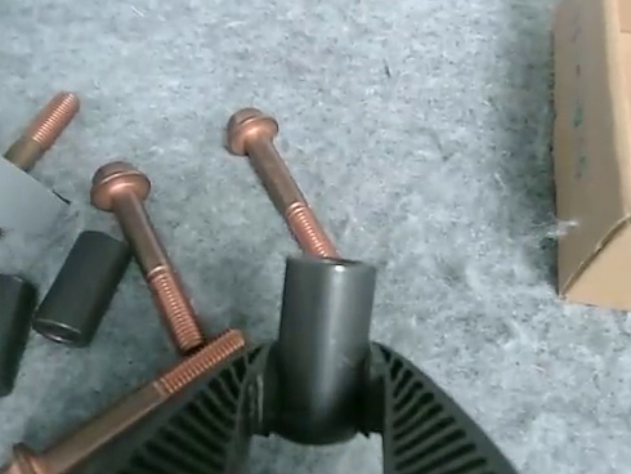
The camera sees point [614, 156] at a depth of 6.6 inches.
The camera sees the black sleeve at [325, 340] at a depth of 4.8 inches.
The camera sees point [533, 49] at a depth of 10.5 inches.
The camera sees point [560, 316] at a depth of 7.6 inches.
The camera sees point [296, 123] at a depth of 9.4 inches.
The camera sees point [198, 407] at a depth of 4.0 inches.
